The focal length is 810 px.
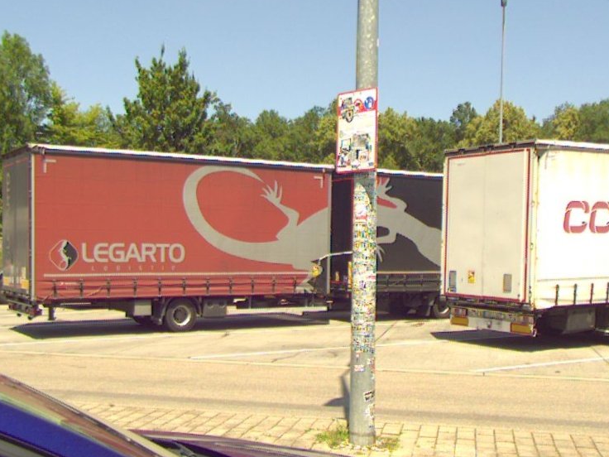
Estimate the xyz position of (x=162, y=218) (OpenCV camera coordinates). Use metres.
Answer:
(-3.31, -0.20, 18.74)

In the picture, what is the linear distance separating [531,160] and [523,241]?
1.51 metres

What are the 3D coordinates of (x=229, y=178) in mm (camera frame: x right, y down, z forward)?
(-1833, -1156, 19709)

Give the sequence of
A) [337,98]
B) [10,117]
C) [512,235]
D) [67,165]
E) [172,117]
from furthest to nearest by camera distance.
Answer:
[172,117]
[10,117]
[67,165]
[512,235]
[337,98]

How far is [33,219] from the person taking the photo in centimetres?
1707

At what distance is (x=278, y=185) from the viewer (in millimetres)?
20443

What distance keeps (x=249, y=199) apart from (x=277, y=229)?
44.3 inches

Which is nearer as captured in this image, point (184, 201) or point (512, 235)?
point (512, 235)

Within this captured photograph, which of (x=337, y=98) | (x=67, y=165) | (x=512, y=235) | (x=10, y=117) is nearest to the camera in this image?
(x=337, y=98)

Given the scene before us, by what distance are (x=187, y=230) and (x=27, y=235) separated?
12.3ft

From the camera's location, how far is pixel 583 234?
17.1 meters

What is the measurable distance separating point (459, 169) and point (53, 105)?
2927cm

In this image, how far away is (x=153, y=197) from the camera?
18.6 m

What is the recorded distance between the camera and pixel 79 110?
142ft

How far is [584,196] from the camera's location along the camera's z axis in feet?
55.8

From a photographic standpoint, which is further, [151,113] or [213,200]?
[151,113]

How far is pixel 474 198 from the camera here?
17.3 metres

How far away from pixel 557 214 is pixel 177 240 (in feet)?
27.3

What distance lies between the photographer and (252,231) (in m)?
20.1

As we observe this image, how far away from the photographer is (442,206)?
1797cm

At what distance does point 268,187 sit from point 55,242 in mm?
5534

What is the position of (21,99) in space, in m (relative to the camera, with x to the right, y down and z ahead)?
(-14.26, -6.19, 40.53)

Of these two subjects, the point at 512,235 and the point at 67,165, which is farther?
the point at 67,165
